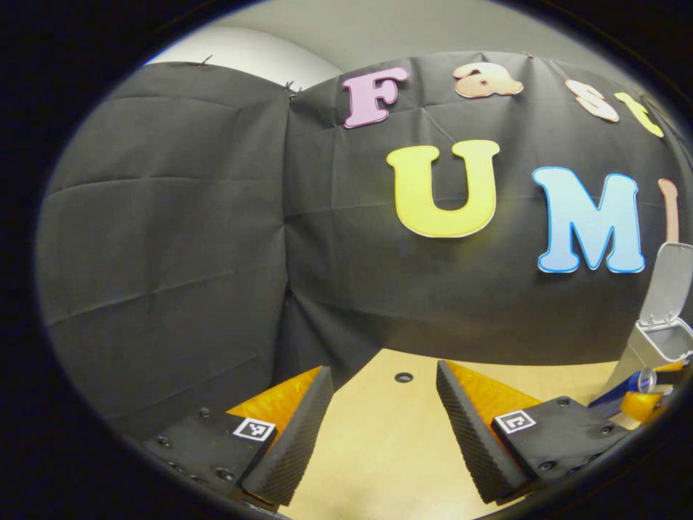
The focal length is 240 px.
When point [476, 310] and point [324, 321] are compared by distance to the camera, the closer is point [476, 310].
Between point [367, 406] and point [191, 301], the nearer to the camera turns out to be point [367, 406].
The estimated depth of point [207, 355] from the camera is 26.2 in.
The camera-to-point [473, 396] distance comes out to 3.3 in.
